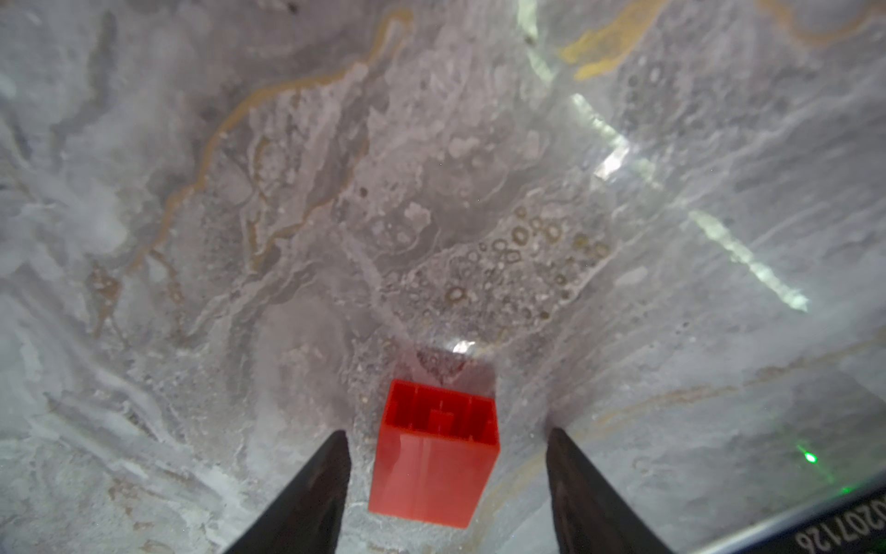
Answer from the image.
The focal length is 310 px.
open gripper how much for the red lego, in cm? Number only.
3.1
